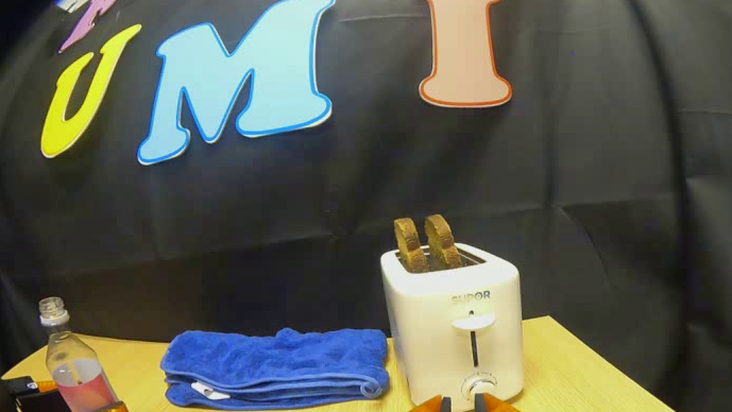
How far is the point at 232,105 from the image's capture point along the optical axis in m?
0.490

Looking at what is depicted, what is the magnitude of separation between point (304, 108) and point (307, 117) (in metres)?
0.017

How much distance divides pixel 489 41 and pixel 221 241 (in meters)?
0.572

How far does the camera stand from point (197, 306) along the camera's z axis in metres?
0.504

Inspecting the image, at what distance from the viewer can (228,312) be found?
50.3 centimetres

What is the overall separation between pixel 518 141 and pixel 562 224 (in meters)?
0.174

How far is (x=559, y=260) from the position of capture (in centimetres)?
48.7

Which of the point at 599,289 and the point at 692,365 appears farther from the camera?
the point at 599,289

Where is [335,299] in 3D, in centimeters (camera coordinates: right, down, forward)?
(-5.2, 16.0, 50.2)

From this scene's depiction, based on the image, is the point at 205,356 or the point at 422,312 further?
the point at 205,356

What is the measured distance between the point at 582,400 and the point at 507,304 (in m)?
0.147

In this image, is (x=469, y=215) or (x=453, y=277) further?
(x=469, y=215)

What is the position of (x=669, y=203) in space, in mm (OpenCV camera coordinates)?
(431, -23, 348)

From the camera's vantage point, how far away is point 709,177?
284 millimetres

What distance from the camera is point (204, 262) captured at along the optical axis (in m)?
0.498

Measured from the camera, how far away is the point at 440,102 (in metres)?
0.506

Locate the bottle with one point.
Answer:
(86, 387)

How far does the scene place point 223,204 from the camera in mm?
494
